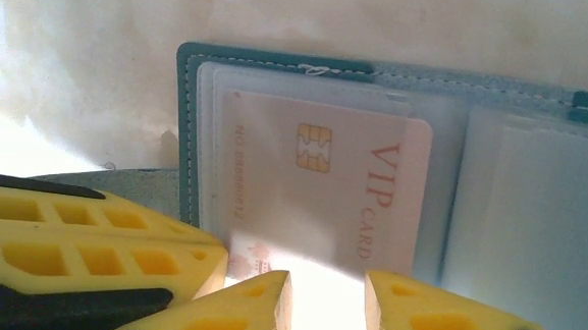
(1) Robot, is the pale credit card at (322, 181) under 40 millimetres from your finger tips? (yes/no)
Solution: yes
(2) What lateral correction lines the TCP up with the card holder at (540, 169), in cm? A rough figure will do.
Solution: 4 centimetres right
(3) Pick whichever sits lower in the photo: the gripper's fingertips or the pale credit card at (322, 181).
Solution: the gripper's fingertips
